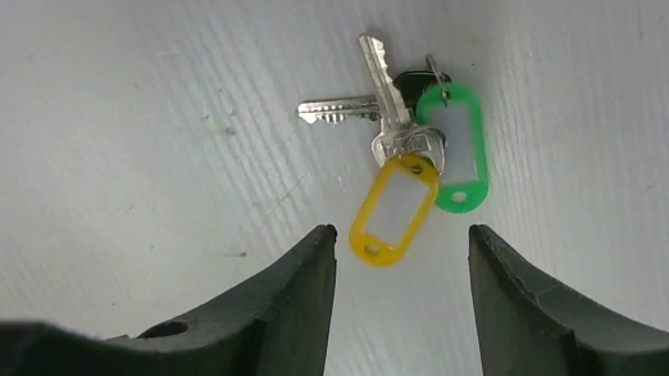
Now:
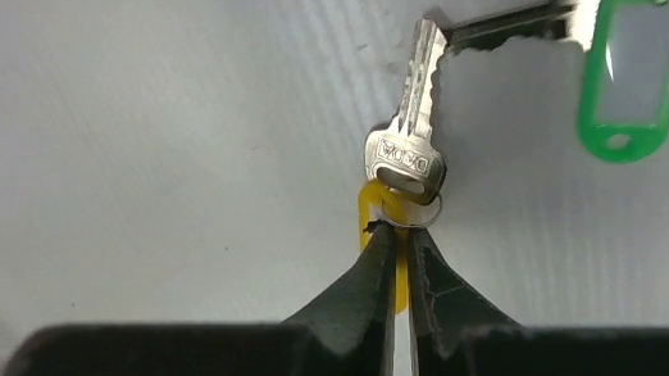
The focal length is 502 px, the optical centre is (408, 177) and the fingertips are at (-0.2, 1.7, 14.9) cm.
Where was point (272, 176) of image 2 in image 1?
[145, 228]
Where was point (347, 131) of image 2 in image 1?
[202, 182]
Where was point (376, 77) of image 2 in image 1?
[218, 139]
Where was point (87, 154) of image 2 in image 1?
out of view
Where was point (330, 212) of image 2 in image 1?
[196, 250]
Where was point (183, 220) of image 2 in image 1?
[71, 281]
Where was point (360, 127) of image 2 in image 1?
[212, 178]
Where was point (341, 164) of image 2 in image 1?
[200, 209]
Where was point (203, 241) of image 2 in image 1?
[90, 299]
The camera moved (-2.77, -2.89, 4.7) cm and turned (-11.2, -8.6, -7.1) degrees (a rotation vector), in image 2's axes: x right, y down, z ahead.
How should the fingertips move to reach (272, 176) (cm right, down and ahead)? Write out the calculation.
Match in image 1: (145, 228)
Lens distortion: small
Corrected for the turn = (145, 228) rotated by (11.2, 8.6, 7.1) degrees = (236, 103)
Disparity in y = 103 − 176 = -73 px
Pixels from centre = 103 − 177 = -74 px
Depth = (focal length × move down − pixels from centre × move ahead) ÷ disparity = (502 × (-2.89) − (-74) × 4.7) ÷ (-73) = (-1450.78 − (-347.8)) ÷ (-73) = -1102.98 ÷ (-73) = 15.1 cm
Right of the camera = (x − centre x) × depth ÷ focal length = (272 − 408) × 15.1 ÷ 502 = -4.1 cm
Down from the camera = (y − centre y) × depth ÷ focal length = (176 − 177) × 15.1 ÷ 502 = 0.0 cm
Offset = (right, down, depth) − fingertips = (-4.1, 0.0, 15.1) − (-0.2, 1.7, 14.9) = (-3.9, -1.7, 0.2) cm
Would closing now pinch that exact spot? maybe
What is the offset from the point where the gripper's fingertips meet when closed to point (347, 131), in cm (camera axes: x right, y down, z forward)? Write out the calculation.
Match in image 1: (202, 182)
Lens distortion: small
Corrected for the turn = (202, 182) rotated by (11.2, 8.6, 7.1) degrees = (289, 65)
Disparity in y = 65 − 131 = -66 px
Pixels from centre = 65 − 177 = -112 px
Depth = (focal length × move down − pixels from centre × move ahead) ÷ disparity = (502 × (-2.89) − (-112) × 4.7) ÷ (-66) = (-1450.78 − (-526.4)) ÷ (-66) = -924.38 ÷ (-66) = 14.0 cm
Right of the camera = (x − centre x) × depth ÷ focal length = (347 − 408) × 14.0 ÷ 502 = -1.7 cm
Down from the camera = (y − centre y) × depth ÷ focal length = (131 − 177) × 14.0 ÷ 502 = -1.3 cm
Offset = (right, down, depth) − fingertips = (-1.7, -1.3, 14.0) − (-0.2, 1.7, 14.9) = (-1.5, -3.0, -0.9) cm
Would closing now pinch that exact spot? no
